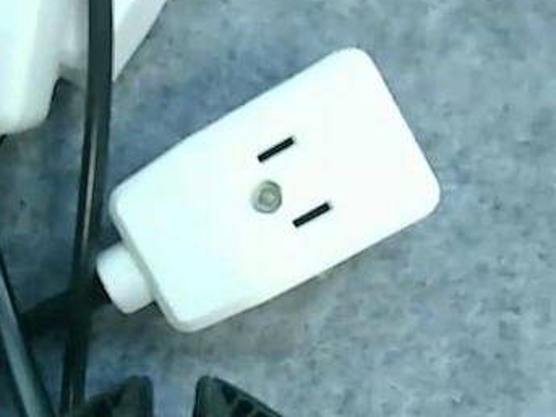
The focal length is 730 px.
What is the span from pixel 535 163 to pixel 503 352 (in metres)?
0.04

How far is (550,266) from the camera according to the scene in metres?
0.14

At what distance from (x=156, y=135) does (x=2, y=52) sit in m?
0.04

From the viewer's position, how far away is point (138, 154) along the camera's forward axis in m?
0.14

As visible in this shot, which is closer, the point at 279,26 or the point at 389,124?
the point at 389,124

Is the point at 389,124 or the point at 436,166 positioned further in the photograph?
the point at 436,166

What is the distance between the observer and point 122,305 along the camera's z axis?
124mm

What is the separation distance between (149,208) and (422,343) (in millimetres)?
57

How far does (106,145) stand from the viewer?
0.396 ft

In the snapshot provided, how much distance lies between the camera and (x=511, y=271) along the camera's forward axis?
0.14 meters

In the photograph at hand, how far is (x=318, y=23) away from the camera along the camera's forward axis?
0.14 meters

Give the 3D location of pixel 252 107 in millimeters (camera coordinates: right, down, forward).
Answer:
(-4, -16, 121)

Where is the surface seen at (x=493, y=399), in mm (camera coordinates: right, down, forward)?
(40, 36, 139)

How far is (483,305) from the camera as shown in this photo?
5.55 inches

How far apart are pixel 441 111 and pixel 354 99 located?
0.099 ft

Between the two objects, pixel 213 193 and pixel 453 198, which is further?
pixel 453 198

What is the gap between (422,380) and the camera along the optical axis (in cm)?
13.8

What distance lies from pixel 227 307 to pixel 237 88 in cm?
4.4

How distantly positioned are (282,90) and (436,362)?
0.06m

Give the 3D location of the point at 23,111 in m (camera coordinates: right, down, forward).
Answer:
(-0.039, -0.015, 0.111)

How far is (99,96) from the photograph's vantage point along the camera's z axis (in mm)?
119
